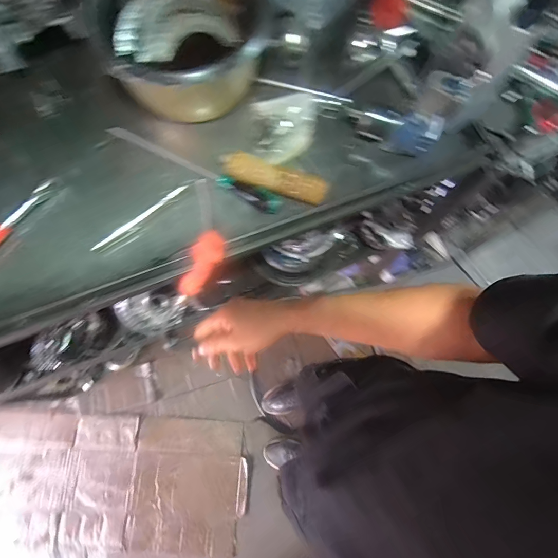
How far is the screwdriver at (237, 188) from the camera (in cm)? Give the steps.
Edges: (111, 127), (276, 210)
Actual size across the line of sight: about 32.8 cm
Size in the image = sqrt((276 - 111)^2 + (210 - 127)^2) = 185 px
Focal length: about 350 px
Distance = focal length * actual size / size in the image = 350 * 32.8 / 185 = 62.1 cm
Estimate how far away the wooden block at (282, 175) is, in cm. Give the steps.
Edges: (222, 160), (326, 195)
Actual size across the line of sight: about 19.3 cm
Size in the image = sqrt((326 - 222)^2 + (195 - 160)^2) = 110 px
Distance = focal length * actual size / size in the image = 350 * 19.3 / 110 = 61.4 cm
